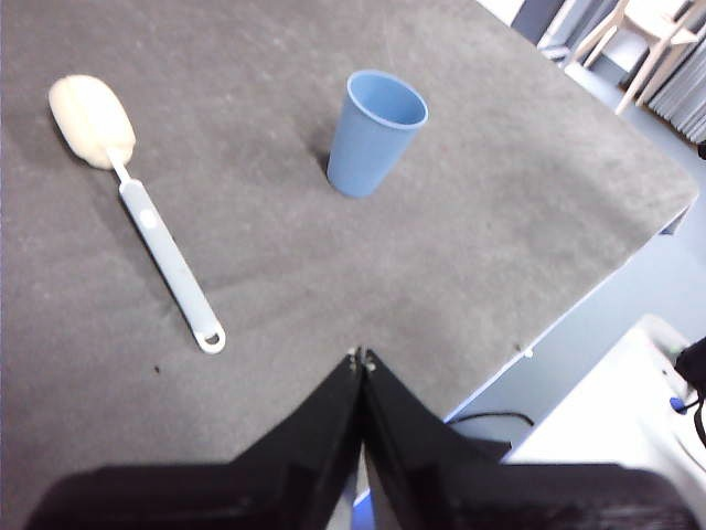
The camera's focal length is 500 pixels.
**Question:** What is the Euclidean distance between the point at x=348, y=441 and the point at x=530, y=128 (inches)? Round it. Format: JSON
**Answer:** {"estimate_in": 30}

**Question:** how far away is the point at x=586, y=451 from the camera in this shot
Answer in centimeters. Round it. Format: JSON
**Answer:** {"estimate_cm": 44}

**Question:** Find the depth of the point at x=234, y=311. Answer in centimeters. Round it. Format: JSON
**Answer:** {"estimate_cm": 40}

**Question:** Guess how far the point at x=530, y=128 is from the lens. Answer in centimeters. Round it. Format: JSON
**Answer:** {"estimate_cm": 77}

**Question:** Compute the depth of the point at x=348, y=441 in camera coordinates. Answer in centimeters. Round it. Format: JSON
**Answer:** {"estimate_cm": 10}

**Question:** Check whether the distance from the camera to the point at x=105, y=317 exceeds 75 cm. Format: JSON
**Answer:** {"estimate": false}

